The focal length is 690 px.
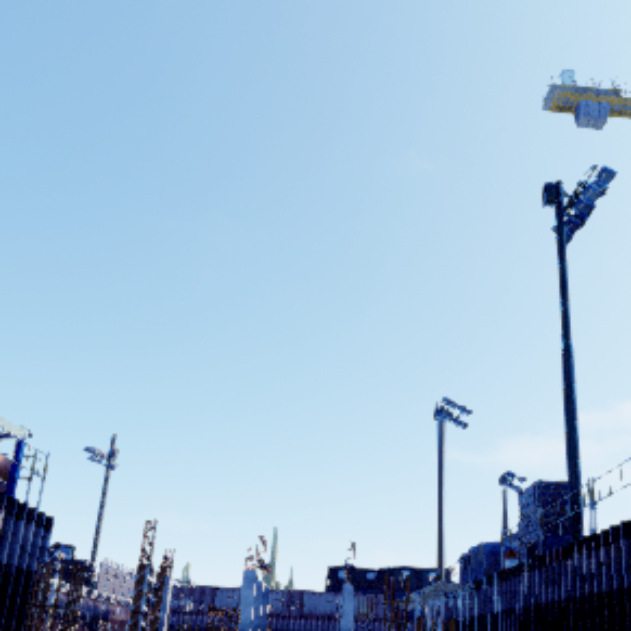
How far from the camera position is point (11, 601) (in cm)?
1374

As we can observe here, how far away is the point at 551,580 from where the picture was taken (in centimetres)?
1608

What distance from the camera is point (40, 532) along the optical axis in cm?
1490

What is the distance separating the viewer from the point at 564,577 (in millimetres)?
15187

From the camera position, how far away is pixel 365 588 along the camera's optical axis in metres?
66.1

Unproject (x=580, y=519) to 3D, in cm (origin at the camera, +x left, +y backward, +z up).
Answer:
(-694, -1692, -537)

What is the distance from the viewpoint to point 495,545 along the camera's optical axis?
84.1 feet

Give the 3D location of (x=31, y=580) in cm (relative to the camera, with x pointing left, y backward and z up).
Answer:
(586, -1447, -564)

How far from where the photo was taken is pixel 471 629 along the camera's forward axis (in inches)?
948

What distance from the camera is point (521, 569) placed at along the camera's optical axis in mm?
18578

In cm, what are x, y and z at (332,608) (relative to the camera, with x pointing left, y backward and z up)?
(-179, -6080, -2725)

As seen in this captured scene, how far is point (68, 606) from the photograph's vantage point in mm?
8762
